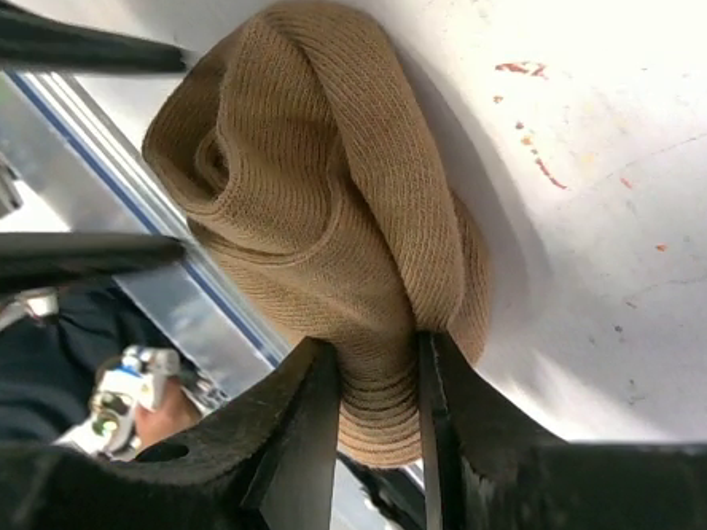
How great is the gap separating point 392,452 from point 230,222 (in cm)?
7.3

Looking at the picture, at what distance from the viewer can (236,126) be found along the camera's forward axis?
110 mm

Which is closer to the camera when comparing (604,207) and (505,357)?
(604,207)

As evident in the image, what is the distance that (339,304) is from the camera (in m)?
0.12

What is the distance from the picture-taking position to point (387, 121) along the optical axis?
0.11m

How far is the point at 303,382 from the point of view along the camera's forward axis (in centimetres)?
10.4

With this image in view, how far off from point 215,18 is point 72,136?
23.7cm

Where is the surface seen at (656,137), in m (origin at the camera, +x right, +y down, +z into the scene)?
(0.041, -0.017, 0.080)

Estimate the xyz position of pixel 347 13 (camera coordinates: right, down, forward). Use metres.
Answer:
(-0.001, -0.043, 0.107)

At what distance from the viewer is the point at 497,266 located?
132mm

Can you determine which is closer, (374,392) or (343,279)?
(343,279)

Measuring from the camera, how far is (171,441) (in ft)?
0.26

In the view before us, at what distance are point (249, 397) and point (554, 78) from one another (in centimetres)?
6.5

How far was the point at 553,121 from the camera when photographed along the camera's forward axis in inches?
3.63

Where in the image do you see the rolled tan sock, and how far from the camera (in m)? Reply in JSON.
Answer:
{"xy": [312, 174], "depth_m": 0.112}

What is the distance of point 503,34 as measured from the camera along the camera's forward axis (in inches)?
3.45

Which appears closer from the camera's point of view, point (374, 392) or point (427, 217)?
point (427, 217)

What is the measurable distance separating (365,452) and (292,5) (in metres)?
0.10
